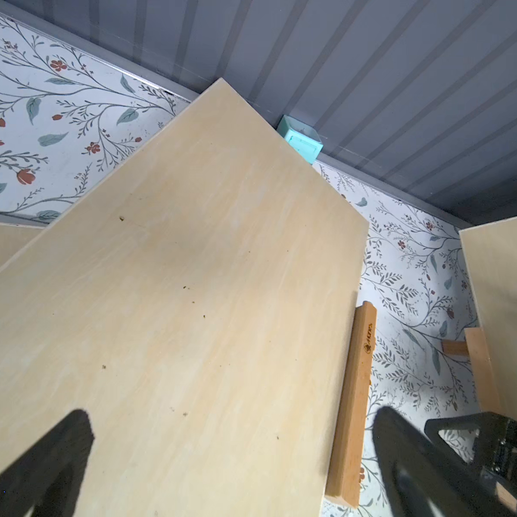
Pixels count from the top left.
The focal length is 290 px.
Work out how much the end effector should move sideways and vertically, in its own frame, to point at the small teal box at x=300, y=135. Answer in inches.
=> right 4, then up 2
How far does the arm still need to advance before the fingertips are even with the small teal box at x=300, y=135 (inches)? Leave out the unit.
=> 15
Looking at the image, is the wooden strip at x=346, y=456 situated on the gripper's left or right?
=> right
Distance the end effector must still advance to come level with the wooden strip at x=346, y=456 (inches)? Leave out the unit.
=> 3
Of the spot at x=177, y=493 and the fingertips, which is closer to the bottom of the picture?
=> the spot at x=177, y=493
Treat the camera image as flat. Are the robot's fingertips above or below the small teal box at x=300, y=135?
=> below
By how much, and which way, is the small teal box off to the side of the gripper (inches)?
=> right 4
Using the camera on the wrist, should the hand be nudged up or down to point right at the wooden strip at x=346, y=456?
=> down
